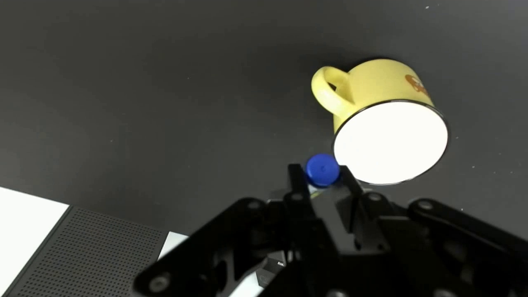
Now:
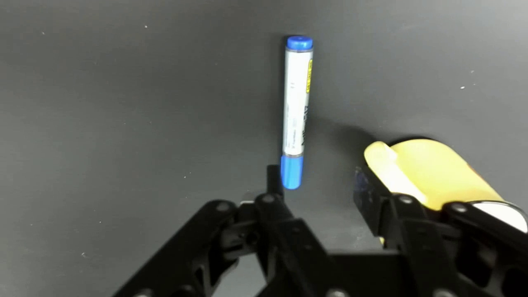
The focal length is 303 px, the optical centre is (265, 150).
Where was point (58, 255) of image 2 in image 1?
[89, 140]
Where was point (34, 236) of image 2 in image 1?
[71, 122]
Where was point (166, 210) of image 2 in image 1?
[171, 108]
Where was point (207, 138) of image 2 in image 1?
[202, 43]
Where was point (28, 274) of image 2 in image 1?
[67, 155]
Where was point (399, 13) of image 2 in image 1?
out of view
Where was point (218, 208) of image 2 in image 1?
on the gripper
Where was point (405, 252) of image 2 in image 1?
on the gripper
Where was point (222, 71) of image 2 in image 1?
out of view
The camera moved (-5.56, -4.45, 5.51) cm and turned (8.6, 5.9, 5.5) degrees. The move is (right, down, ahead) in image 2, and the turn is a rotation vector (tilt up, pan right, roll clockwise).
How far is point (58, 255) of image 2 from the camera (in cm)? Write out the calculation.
In image 1: (89, 140)
Lens distortion: small
Without the rotation = (89, 140) rotated by (-8.6, -5.9, -5.5) degrees = (44, 206)
Disparity in y = 206 − 255 = -49 px
Pixels from centre = 206 − 150 = 56 px
Depth = (focal length × move down − pixels from centre × move ahead) / disparity = (303 × (-4.45) − 56 × 5.51) / (-49) = (-1348.35 − 308.56) / (-49) = -1656.91 / (-49) = 33.8 cm
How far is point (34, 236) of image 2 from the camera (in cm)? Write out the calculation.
In image 1: (71, 122)
Lens distortion: small
Without the rotation = (71, 122) rotated by (-8.6, -5.9, -5.5) degrees = (24, 189)
Disparity in y = 189 − 236 = -47 px
Pixels from centre = 189 − 150 = 39 px
Depth = (focal length × move down − pixels from centre × move ahead) / disparity = (303 × (-4.45) − 39 × 5.51) / (-47) = (-1348.35 − 214.89) / (-47) = -1563.24 / (-47) = 33.3 cm
